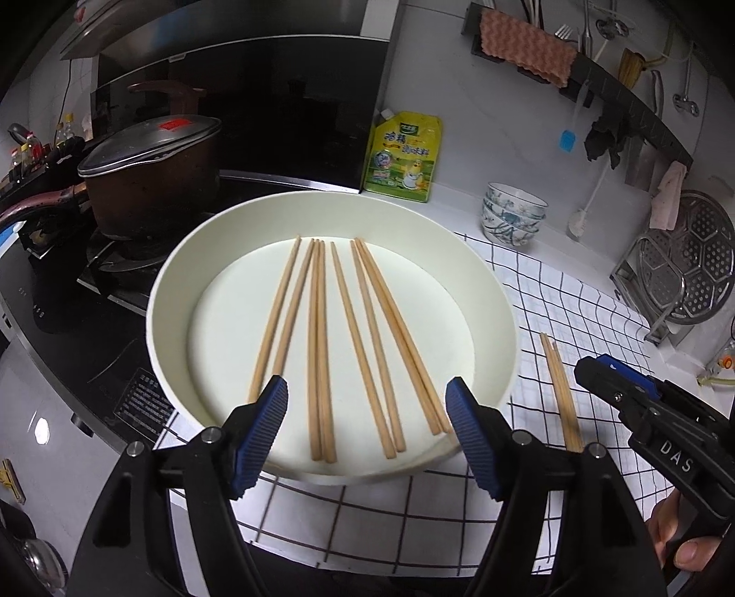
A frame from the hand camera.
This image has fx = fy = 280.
basin position in the image: 170,284
pixel 356,320 vs pixel 324,202 closest: pixel 356,320
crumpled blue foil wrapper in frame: no
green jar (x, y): not in view
chopsticks position in the image: 321,348
